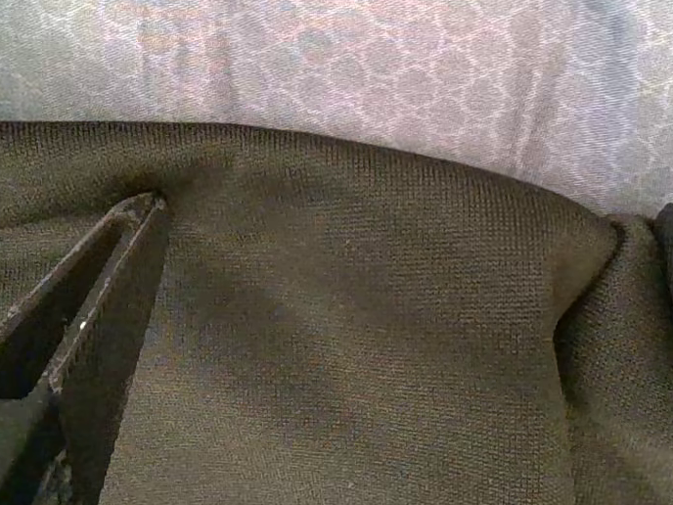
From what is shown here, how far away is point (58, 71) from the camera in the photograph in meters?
0.131

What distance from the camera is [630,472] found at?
4.82 inches

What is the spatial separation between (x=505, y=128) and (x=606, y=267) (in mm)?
34

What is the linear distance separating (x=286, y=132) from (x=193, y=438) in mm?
70

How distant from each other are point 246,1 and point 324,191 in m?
0.041

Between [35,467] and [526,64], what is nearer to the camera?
[35,467]

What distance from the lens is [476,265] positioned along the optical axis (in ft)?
0.388

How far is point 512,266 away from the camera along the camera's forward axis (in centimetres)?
11.7

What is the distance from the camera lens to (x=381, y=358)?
128 mm

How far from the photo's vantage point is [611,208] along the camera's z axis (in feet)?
0.414

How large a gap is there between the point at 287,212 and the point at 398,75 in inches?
1.38

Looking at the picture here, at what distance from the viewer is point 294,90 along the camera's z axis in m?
0.127

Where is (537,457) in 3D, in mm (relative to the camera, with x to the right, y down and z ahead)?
(39, 39, 120)

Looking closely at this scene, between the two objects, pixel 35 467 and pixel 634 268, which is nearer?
pixel 35 467

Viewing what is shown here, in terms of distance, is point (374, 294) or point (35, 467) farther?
point (374, 294)

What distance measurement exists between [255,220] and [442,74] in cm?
4.7

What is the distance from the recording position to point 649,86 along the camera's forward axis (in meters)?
0.119

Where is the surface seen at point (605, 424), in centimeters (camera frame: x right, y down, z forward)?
(5.2, 3.3, 12.1)

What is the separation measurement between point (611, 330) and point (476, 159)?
42 millimetres

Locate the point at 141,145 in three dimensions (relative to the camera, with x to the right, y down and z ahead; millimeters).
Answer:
(-37, -20, 121)

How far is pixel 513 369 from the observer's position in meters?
0.121
